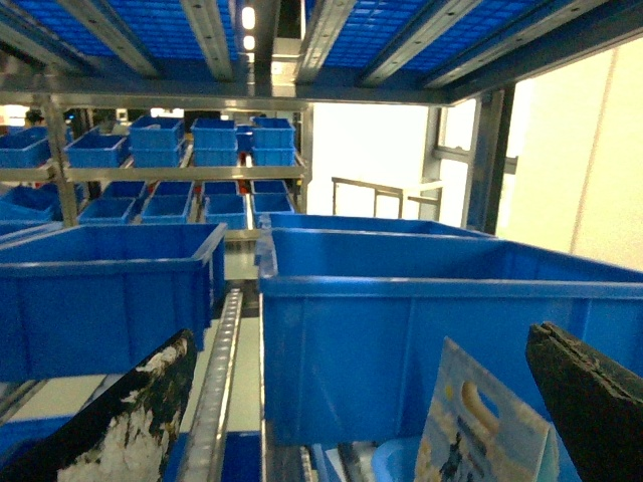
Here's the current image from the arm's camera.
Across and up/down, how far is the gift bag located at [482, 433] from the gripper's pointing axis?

Move 88mm right and 163mm down.

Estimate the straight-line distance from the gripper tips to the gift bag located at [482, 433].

204mm away.

